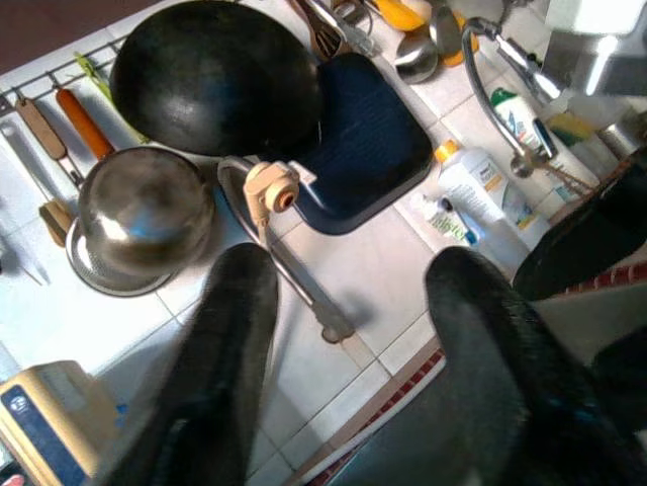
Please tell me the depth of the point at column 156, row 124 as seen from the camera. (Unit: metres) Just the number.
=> 0.519
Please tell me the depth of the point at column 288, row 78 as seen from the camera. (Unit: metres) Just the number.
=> 0.559
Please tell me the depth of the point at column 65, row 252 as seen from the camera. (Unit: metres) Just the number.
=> 0.572
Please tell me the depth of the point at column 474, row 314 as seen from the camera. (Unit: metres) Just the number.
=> 0.077
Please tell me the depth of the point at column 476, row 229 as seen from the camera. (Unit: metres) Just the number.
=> 0.586
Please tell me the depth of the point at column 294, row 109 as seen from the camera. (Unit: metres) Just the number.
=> 0.574
